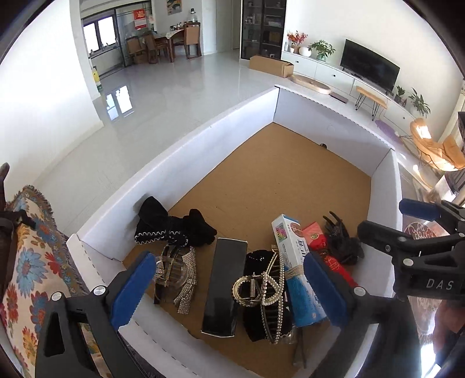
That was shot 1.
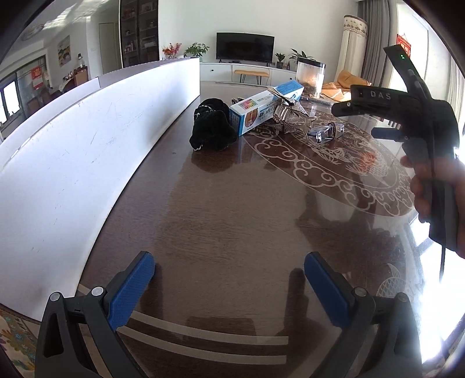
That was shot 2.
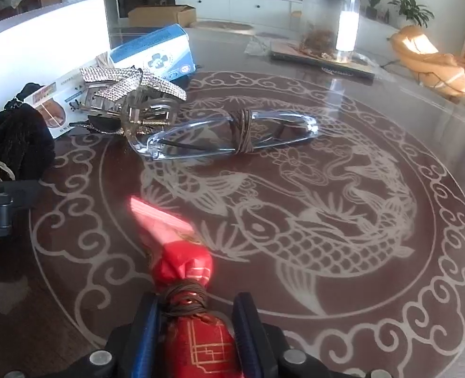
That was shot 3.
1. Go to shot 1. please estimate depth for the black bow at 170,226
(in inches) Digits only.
8.1
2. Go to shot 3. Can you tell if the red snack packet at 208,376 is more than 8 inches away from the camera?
no
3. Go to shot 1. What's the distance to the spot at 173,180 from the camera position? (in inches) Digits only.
9.5
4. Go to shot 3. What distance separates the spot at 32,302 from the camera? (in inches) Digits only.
4.5
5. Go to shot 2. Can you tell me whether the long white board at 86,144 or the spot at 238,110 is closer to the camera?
long white board at 86,144
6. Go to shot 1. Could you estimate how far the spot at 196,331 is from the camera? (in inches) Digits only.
7.0
